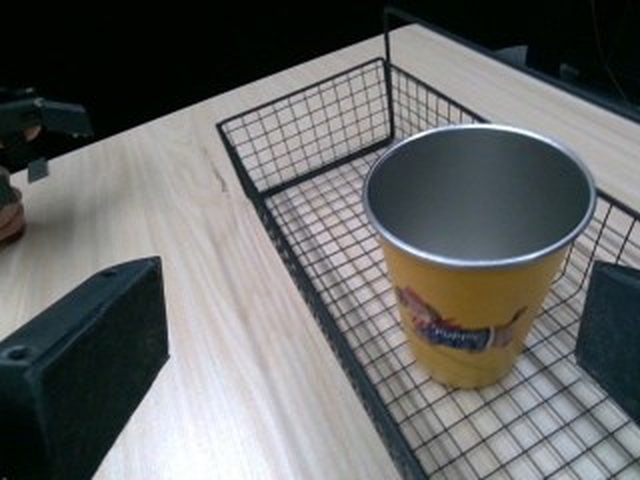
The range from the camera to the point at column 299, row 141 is 42.8 centimetres.
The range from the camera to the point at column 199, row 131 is 48.4 centimetres.
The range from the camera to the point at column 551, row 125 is 37.1 centimetres.
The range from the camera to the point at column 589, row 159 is 33.3 centimetres.
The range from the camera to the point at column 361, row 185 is 36.1 centimetres.
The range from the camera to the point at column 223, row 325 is 28.9 centimetres.
